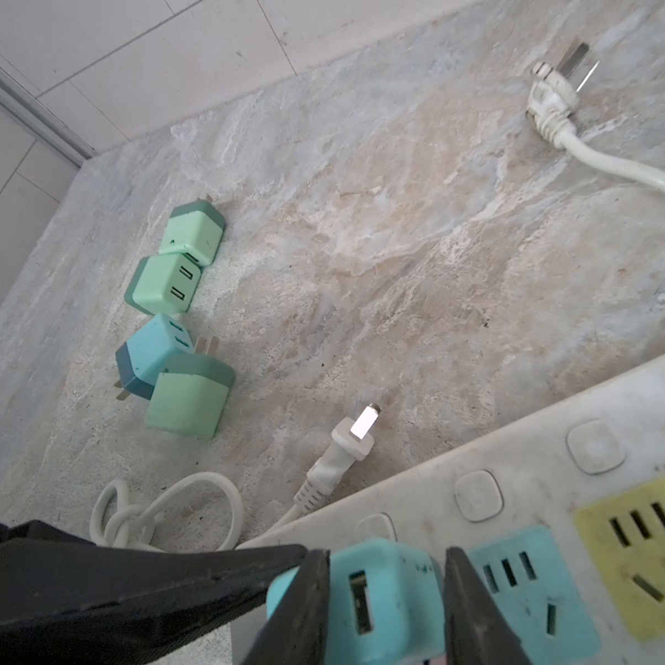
**Horizontally speaking, is the white power strip at <661, 431> right of the tool tip? Reply YES or NO.**
YES

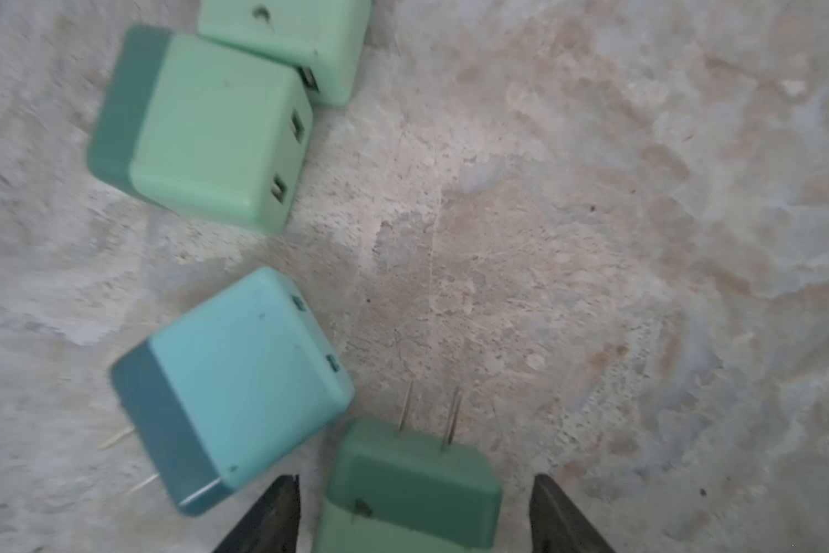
**Horizontally speaking, is the teal plug at <237, 382> right of the tool tip? Reply YES or NO.**
NO

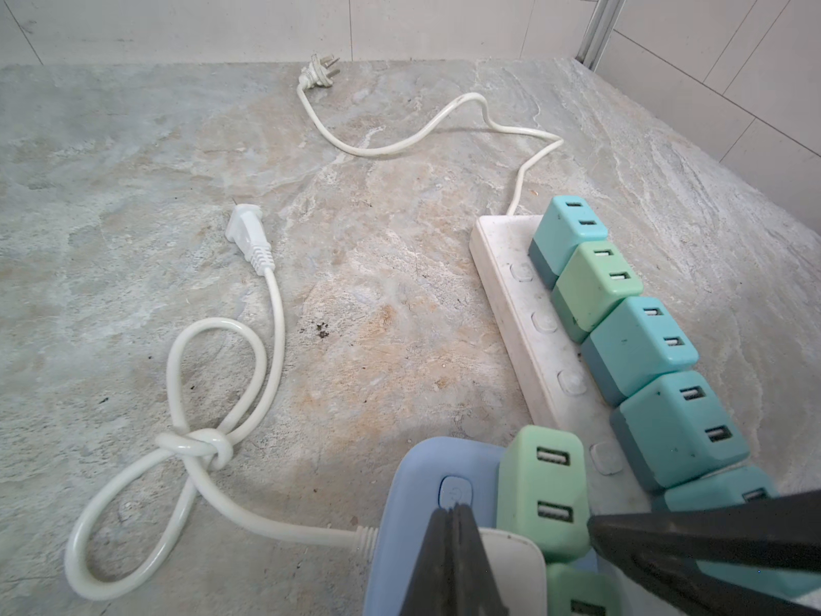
**Horizontally speaking, is the white power strip at <525, 325> right of the tool tip? Reply YES or NO.**
YES

